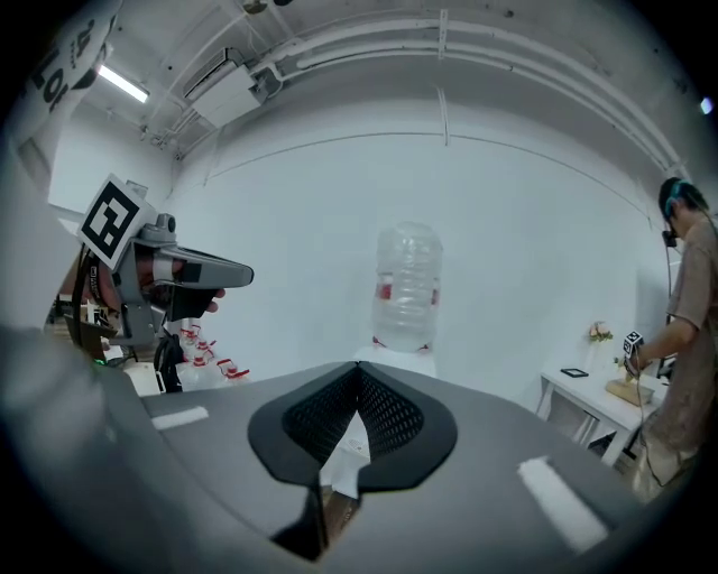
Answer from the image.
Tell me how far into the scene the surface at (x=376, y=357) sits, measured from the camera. The camera sees the surface at (x=376, y=357) at a depth of 22.4 in.
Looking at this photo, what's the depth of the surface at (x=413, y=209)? The surface at (x=413, y=209) appears at a camera distance of 33.0 in.
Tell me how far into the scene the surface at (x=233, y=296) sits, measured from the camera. The image puts the surface at (x=233, y=296) at a depth of 44.0 in.
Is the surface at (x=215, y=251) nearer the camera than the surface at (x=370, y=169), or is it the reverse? Of the surface at (x=215, y=251) and the surface at (x=370, y=169), the shallower in depth is the surface at (x=370, y=169).
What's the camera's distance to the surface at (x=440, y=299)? The surface at (x=440, y=299) has a depth from the camera of 30.2 in.
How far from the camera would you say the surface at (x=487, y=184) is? Along the camera's viewing axis, the surface at (x=487, y=184) is 29.1 in out.
